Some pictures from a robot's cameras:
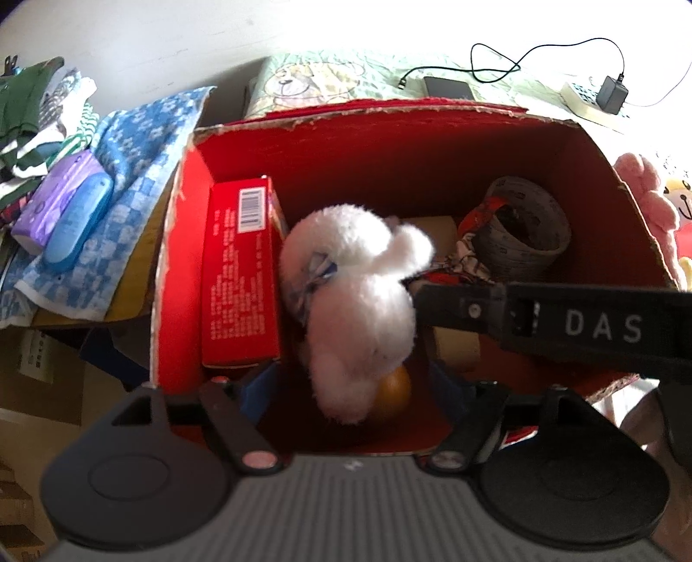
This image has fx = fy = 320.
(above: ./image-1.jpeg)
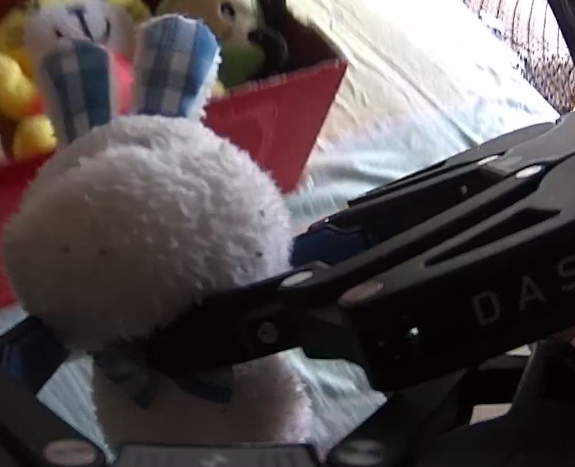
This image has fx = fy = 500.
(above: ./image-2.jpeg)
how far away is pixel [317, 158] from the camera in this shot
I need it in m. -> 0.417 metres
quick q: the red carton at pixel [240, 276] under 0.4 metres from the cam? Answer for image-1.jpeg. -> yep
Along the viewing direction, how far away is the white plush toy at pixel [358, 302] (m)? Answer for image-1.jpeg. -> 0.150 metres
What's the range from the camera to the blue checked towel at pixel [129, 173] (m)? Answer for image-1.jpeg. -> 0.341 metres
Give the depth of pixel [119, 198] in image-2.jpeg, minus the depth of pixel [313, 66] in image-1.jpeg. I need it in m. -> -0.317 metres
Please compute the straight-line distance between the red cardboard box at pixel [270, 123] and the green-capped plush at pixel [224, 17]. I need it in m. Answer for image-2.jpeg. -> 0.078 metres
